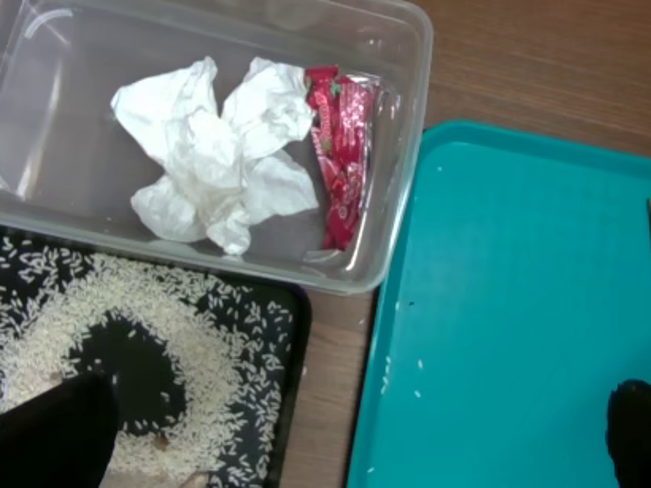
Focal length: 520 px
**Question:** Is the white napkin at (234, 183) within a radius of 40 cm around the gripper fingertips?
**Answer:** Yes.

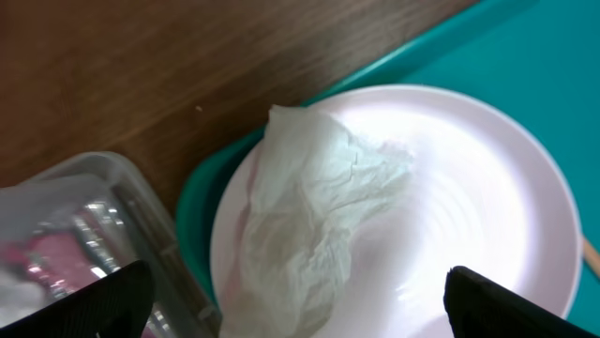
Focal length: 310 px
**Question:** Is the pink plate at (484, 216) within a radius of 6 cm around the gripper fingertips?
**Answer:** No.

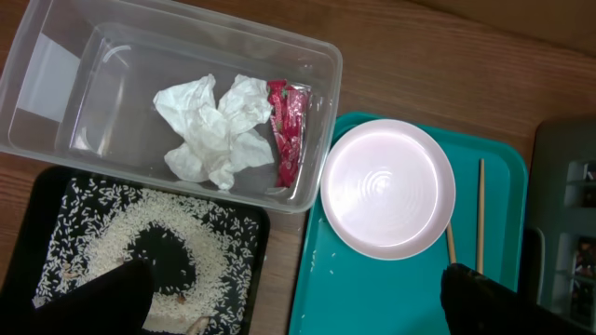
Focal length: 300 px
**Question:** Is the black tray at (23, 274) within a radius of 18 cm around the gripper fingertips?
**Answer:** No.

